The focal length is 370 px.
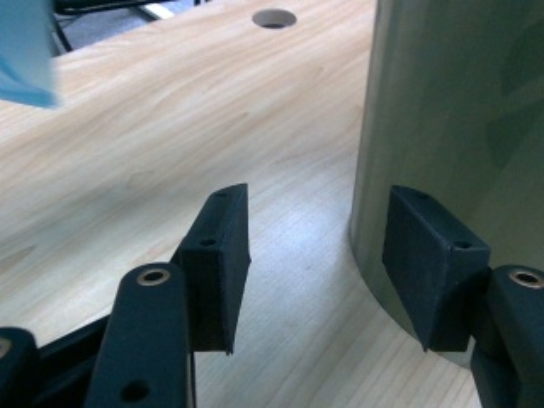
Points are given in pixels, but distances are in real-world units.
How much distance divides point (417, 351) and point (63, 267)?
0.198m

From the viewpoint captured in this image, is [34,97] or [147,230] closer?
[34,97]

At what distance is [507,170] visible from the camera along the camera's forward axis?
0.362ft

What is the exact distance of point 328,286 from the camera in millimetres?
205

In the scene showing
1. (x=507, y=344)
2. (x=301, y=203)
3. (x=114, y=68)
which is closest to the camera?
(x=507, y=344)

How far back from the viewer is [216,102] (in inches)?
12.27

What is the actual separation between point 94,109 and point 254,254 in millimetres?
192

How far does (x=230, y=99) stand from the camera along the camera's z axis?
315mm

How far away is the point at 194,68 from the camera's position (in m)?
0.346

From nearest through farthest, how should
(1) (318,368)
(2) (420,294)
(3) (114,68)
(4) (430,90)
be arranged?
(2) (420,294) < (4) (430,90) < (1) (318,368) < (3) (114,68)

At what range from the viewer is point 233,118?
299 millimetres

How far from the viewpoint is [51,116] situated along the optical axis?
29.9 cm

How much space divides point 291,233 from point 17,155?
207 mm

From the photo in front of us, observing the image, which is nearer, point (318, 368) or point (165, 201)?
point (318, 368)

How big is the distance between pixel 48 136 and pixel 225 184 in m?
0.146

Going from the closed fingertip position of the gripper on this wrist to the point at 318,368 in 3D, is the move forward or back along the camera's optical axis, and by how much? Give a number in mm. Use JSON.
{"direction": "forward", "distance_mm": 65}

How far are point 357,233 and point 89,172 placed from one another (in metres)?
0.187

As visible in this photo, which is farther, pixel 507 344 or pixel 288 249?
pixel 288 249

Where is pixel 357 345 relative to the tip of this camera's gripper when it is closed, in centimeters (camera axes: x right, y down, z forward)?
(3.0, 6.4, 7.2)

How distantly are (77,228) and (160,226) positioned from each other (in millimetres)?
51

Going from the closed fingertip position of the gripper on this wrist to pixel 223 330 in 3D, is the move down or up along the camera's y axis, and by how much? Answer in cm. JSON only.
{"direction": "down", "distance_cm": 2.0}

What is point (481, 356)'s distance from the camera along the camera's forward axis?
70mm

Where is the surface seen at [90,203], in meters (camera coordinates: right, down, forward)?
(-0.118, -0.001, 0.243)

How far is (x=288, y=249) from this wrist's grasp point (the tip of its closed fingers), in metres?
0.110

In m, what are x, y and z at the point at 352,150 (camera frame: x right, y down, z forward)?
(0.061, -0.040, 0.276)

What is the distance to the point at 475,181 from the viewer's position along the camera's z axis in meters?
0.111

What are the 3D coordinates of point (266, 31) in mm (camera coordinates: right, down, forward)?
(-6, -184, 394)
